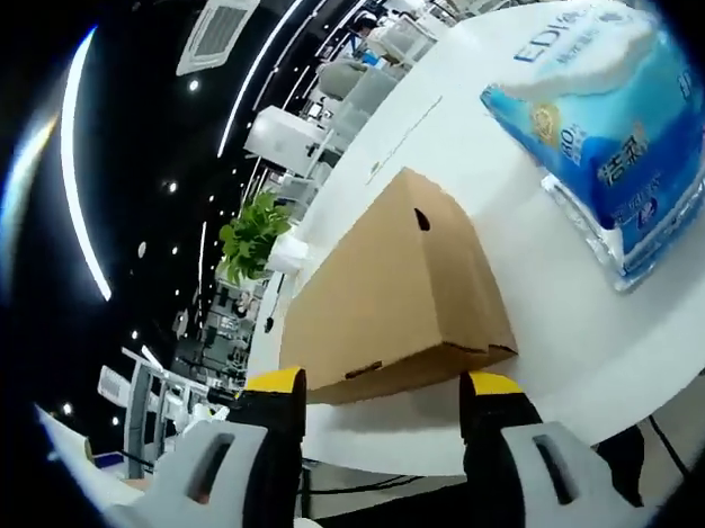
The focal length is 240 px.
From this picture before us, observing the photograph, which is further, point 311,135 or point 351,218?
point 311,135

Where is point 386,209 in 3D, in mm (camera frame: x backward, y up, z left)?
(-164, 38, -24)

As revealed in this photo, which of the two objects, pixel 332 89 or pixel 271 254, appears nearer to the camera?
pixel 271 254

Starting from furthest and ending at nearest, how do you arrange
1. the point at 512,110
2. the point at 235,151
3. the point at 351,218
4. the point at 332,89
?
the point at 235,151
the point at 332,89
the point at 351,218
the point at 512,110

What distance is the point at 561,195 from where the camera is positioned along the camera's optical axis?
12.7 cm

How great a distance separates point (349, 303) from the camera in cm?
16.6

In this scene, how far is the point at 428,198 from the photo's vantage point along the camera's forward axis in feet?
0.516

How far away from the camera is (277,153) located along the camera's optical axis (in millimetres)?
4948

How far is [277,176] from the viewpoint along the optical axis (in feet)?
18.065

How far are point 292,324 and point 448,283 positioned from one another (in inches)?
9.04

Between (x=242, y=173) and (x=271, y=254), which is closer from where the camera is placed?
(x=271, y=254)

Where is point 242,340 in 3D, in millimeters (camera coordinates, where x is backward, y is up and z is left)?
(-5244, -1873, 2756)

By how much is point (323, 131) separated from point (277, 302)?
5119 mm

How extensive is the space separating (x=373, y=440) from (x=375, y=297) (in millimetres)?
195

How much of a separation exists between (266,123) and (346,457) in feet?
18.787

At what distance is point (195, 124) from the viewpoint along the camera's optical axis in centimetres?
261.0

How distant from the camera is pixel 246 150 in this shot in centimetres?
489.3

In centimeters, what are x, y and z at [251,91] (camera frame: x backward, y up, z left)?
(-356.5, 347.4, 213.2)

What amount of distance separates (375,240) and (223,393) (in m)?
0.918

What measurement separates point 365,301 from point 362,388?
0.261ft

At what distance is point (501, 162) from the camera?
0.200 m

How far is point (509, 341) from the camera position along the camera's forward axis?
12.3 cm

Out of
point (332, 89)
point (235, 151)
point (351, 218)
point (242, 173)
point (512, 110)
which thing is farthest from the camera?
point (242, 173)
